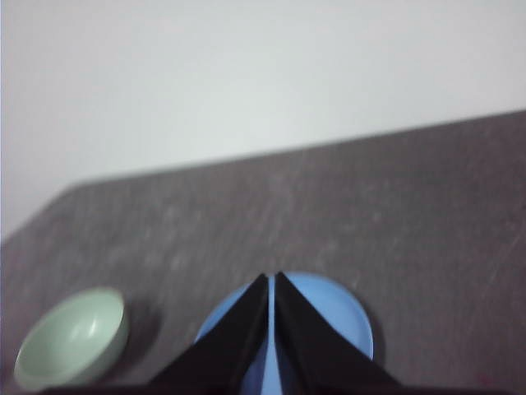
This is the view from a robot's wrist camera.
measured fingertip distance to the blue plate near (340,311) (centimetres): 33
